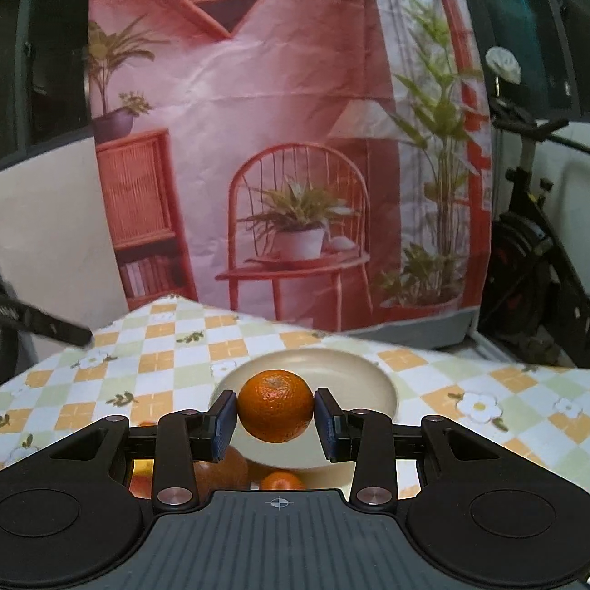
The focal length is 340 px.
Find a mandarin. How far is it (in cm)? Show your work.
Pixel: (274, 400)
Opposite edges: (275, 370), (275, 442)
Size in pixels = 442 - 370 = 72 px
Physical size: about 3.0 cm
Distance = focal length * physical size / size in pixels = 340 * 3.0 / 72 = 14.2 cm
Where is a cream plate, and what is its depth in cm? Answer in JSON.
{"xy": [357, 384], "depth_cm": 37.9}
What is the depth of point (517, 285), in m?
1.005
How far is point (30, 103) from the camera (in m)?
0.946
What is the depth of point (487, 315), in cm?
119.0
